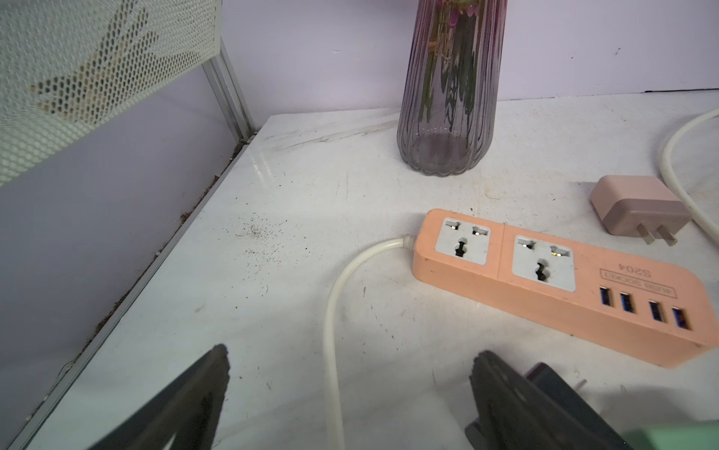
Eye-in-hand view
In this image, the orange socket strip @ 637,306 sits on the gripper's right.
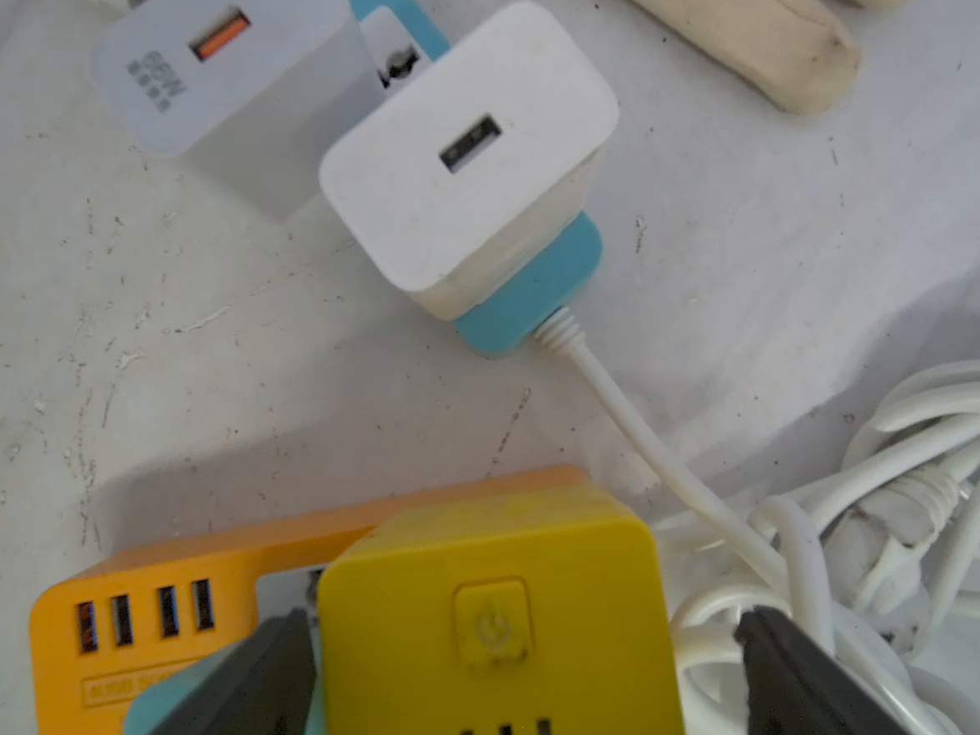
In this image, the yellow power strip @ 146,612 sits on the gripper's left.
